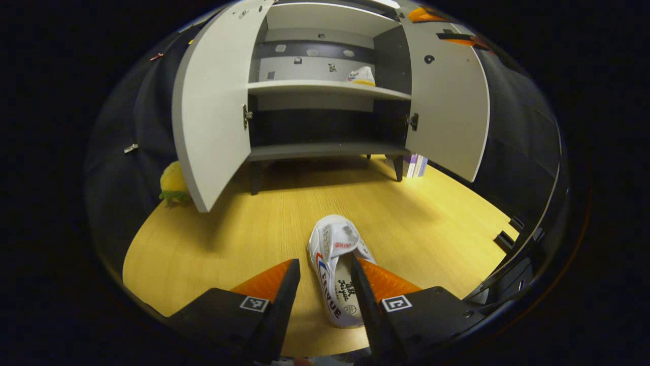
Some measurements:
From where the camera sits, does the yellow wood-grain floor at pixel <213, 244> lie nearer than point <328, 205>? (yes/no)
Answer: yes
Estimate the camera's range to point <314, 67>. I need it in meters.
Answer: 0.489 m
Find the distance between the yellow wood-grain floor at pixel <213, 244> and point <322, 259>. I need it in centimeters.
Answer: 22.9 cm
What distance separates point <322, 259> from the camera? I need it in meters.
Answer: 0.214 m
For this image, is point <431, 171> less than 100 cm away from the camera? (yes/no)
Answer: yes
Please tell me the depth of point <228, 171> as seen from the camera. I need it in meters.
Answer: 0.236 m
